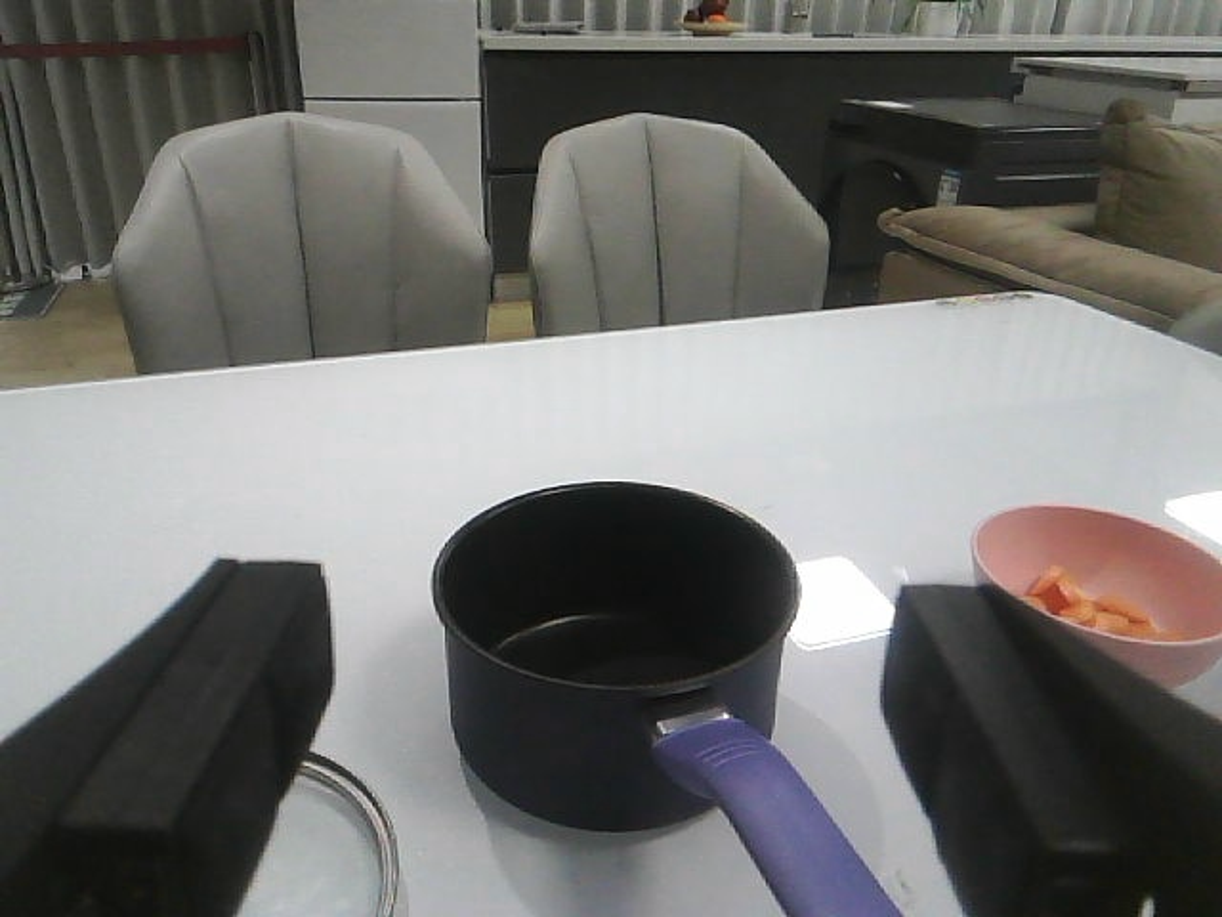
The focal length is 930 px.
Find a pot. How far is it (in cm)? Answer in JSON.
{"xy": [615, 640], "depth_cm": 52.1}
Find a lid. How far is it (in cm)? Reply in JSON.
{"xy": [354, 849], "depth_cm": 39.8}
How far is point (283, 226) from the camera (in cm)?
131.1
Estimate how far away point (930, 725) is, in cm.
9.2
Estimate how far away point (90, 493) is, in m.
0.668
